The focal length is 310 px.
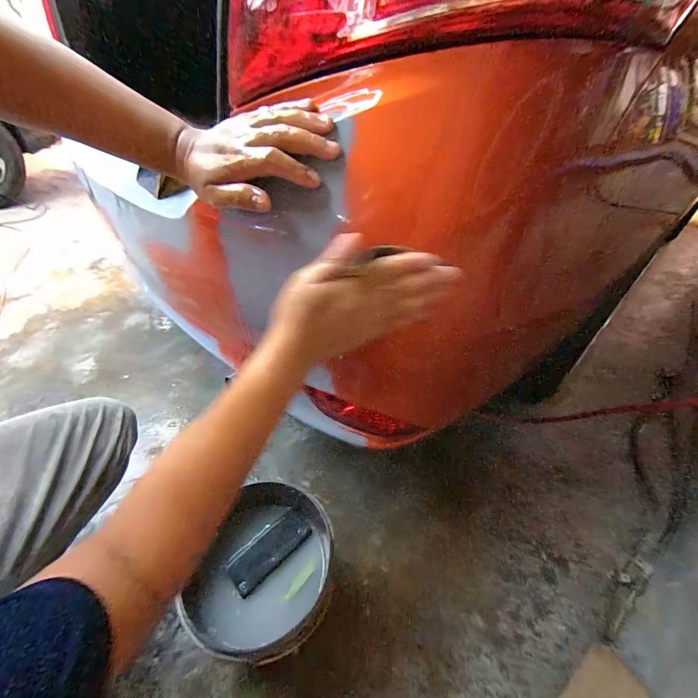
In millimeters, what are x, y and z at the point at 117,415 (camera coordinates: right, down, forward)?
(-436, 126, 591)

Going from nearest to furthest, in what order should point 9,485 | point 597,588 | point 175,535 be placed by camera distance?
1. point 175,535
2. point 9,485
3. point 597,588

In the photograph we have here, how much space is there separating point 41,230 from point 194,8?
5.263 feet

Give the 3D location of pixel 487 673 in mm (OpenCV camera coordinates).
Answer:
(249, 584, 566)

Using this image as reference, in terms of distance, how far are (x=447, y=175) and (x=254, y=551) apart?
640 millimetres

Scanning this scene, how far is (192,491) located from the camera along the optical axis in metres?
0.302

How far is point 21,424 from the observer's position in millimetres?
497

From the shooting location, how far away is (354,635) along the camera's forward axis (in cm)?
59.5

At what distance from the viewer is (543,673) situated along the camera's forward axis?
0.577 metres

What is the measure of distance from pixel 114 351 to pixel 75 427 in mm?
699

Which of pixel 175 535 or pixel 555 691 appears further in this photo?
pixel 555 691

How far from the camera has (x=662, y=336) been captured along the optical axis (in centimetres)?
137.6

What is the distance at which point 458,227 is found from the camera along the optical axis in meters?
0.442

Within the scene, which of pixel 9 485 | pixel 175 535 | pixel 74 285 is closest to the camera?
pixel 175 535

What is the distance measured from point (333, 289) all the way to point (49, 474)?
51.8 cm

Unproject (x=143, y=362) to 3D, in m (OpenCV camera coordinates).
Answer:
(-0.700, 0.046, 1.073)

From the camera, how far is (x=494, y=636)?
60.7 cm

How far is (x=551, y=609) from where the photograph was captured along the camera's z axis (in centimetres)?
65.3

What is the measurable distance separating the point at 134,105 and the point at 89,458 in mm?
510

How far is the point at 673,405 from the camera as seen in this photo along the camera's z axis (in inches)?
41.10

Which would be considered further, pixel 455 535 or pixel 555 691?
pixel 455 535

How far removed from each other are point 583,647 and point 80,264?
220.7 cm

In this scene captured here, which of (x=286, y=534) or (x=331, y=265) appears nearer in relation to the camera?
(x=331, y=265)
